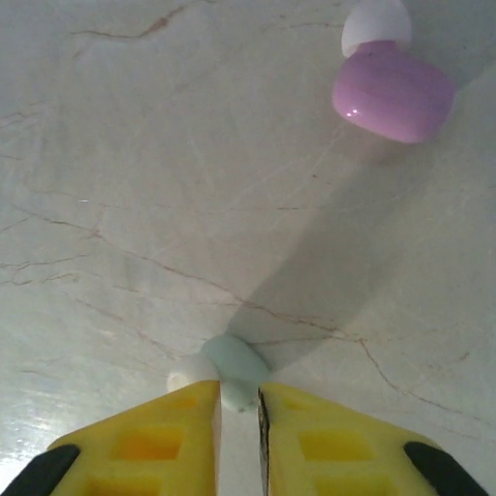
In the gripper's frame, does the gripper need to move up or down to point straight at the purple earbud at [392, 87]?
Up.
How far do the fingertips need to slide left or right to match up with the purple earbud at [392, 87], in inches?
Right 1.0in.
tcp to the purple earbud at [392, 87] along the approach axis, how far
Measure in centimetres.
0.8cm.
